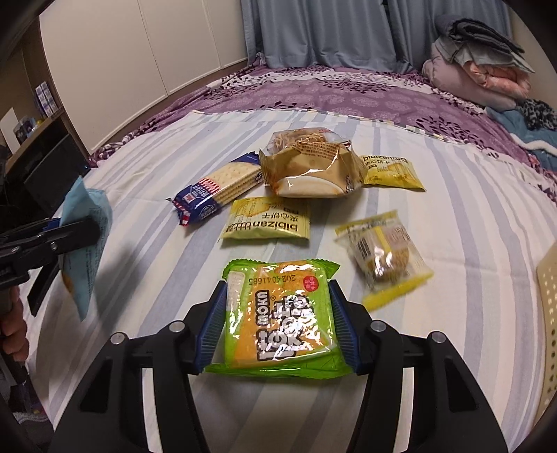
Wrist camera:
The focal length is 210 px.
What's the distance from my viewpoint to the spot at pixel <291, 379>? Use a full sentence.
In camera coordinates, the spot at pixel <291, 379> has a depth of 4.2in.
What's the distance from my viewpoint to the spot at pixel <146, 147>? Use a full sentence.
In camera coordinates, the spot at pixel <146, 147> has a depth of 16.8in.
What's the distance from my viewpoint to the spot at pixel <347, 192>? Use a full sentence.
In camera coordinates, the spot at pixel <347, 192> has a depth of 6.0in.
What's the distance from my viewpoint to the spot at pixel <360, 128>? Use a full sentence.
In camera coordinates, the spot at pixel <360, 128> has a depth of 12.6in.
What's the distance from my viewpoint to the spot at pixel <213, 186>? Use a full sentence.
In camera coordinates, the spot at pixel <213, 186> has a depth of 8.1in.
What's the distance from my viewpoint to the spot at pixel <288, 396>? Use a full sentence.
In camera coordinates, the spot at pixel <288, 396> has a depth of 3.9in.
